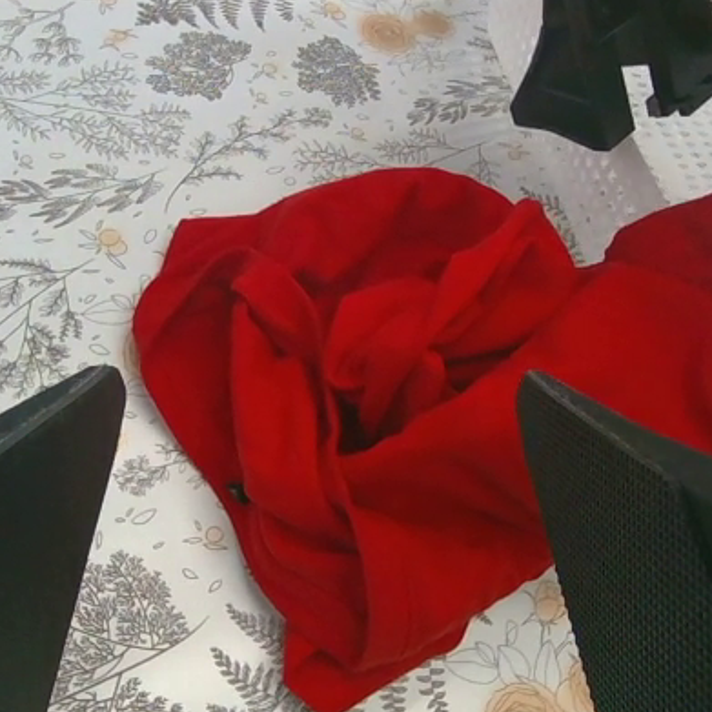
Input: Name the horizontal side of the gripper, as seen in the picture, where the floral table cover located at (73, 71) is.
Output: left
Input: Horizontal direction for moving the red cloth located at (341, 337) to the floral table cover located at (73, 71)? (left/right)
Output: left
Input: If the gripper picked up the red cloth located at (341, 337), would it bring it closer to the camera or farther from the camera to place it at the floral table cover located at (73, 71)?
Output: farther
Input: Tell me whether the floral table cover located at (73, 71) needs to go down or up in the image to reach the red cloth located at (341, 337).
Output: down
